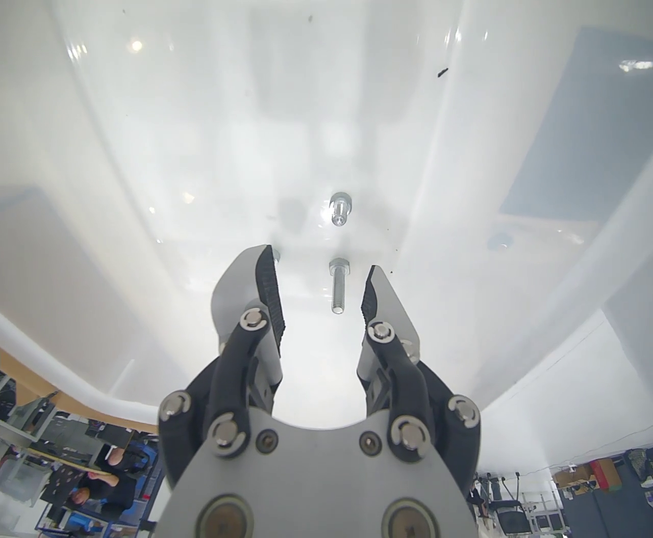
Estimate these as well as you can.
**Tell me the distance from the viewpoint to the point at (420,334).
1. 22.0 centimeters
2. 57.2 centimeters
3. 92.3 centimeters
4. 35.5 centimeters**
1

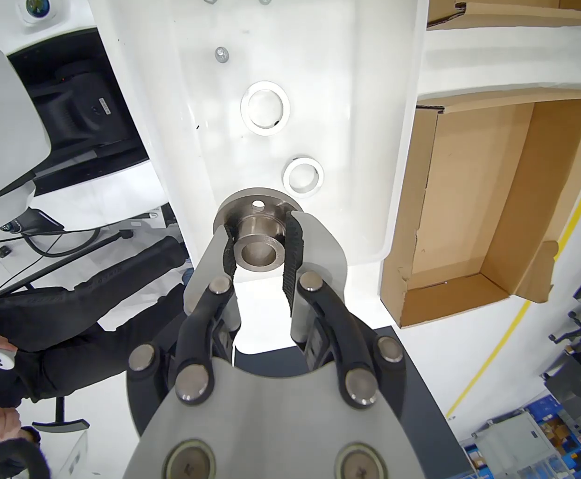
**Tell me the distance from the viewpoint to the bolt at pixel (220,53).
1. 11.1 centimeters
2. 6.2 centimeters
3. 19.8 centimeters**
3

